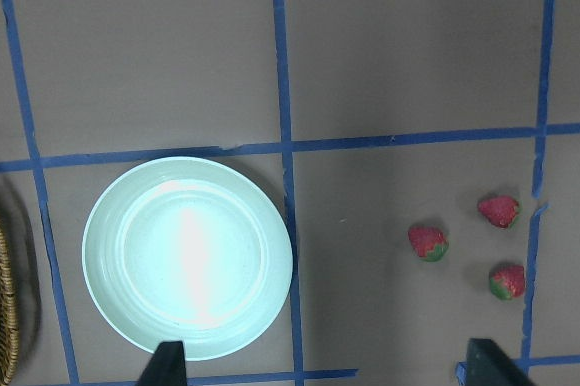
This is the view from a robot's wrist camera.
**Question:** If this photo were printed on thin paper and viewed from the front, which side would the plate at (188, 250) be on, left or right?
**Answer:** Left

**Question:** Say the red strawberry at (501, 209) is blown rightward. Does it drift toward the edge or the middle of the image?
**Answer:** The edge

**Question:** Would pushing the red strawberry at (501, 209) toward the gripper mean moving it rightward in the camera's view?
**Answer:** No

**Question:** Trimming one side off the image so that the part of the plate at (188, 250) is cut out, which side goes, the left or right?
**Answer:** Left

